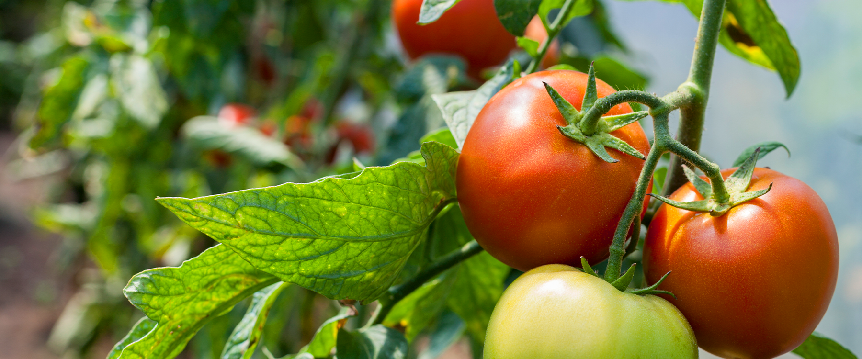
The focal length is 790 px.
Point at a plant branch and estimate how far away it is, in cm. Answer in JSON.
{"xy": [632, 210], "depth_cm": 27.3}
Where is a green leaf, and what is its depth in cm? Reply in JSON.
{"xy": [331, 225], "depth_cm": 27.9}
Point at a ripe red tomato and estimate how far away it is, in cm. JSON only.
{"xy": [542, 176], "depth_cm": 28.0}
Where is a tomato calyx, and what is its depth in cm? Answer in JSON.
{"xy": [732, 187], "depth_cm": 28.7}
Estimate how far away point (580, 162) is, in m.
0.279
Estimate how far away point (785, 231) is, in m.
0.270
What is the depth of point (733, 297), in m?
0.270
